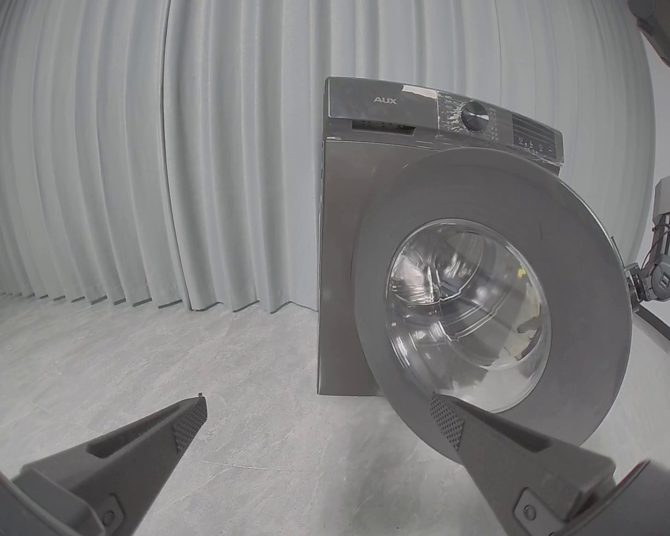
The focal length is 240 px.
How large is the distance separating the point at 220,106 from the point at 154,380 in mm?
1079

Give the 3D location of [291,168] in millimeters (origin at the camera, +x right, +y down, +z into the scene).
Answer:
(-170, -408, 930)

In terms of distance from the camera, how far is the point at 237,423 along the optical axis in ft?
1.928

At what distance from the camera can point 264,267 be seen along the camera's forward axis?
3.438 feet

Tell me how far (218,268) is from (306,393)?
70.0 centimetres

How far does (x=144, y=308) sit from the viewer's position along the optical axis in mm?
1062

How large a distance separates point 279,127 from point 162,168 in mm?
511

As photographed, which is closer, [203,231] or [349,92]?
[349,92]

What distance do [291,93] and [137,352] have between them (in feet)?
4.036

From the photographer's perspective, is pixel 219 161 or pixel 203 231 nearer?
pixel 219 161

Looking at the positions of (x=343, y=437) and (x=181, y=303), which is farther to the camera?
(x=181, y=303)

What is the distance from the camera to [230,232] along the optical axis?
0.983 meters

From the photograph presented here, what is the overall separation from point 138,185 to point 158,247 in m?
0.303

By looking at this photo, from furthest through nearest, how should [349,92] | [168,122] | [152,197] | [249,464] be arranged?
[152,197]
[168,122]
[249,464]
[349,92]

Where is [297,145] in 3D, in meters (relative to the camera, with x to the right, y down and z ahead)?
(-0.142, -0.484, 0.887)

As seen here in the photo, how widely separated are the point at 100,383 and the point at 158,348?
276 millimetres

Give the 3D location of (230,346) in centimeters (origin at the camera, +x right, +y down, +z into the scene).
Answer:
(-42.4, 32.0, 89.5)

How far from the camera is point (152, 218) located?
910mm

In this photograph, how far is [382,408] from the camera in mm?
682

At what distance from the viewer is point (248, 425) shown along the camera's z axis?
0.587 m

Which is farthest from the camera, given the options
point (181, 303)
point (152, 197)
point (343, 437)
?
point (181, 303)

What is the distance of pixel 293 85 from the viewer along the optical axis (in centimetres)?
79.7

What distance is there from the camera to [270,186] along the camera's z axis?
0.939m
